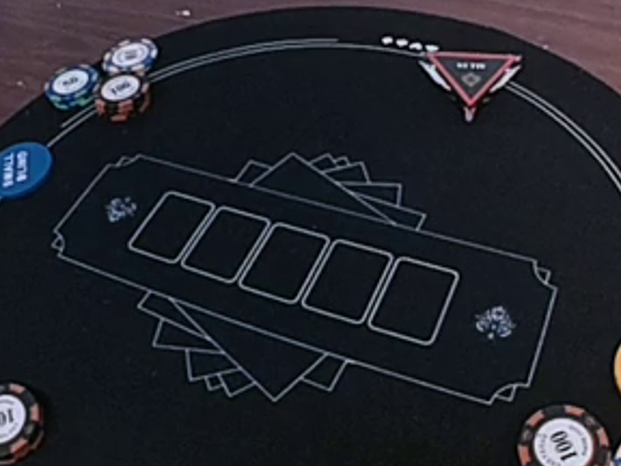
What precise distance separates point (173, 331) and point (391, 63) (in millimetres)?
239

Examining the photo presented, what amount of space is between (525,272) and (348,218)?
10.0 cm

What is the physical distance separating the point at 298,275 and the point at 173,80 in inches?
7.62

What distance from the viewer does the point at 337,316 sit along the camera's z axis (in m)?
0.358

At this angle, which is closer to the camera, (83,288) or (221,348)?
(221,348)

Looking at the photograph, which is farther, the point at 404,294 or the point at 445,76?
the point at 445,76

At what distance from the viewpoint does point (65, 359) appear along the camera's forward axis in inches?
13.90

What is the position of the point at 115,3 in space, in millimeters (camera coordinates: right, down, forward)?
(-165, -192, 580)

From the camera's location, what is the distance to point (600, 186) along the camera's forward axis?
0.395 m

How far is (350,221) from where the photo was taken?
39.7cm

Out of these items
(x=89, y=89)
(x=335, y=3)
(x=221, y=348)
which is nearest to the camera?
(x=221, y=348)

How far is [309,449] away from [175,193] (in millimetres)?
180

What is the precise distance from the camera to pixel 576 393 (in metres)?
0.316

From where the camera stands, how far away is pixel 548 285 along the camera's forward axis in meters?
0.356

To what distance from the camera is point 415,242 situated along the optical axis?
383 millimetres

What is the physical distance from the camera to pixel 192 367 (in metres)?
0.345

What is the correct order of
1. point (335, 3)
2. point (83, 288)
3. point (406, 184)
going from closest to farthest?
1. point (83, 288)
2. point (406, 184)
3. point (335, 3)

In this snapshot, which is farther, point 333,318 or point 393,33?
point 393,33

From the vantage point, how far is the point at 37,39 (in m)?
0.559

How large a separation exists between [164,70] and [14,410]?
0.273 metres

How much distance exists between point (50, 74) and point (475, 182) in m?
0.326

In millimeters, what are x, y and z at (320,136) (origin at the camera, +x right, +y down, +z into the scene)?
(6, -58, 443)

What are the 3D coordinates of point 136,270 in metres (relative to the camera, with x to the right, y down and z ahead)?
(-0.093, 0.021, 0.388)
